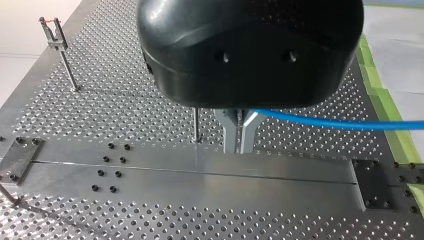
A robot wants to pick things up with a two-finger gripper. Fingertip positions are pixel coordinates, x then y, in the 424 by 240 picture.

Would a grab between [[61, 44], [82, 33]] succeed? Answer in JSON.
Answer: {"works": false, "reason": "misses"}

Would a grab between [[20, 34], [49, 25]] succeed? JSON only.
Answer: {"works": false, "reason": "misses"}

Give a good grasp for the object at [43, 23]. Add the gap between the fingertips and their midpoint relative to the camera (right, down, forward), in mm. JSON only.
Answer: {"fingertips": [[41, 39], [63, 28]], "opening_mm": 47, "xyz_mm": [-307, -181, 576]}

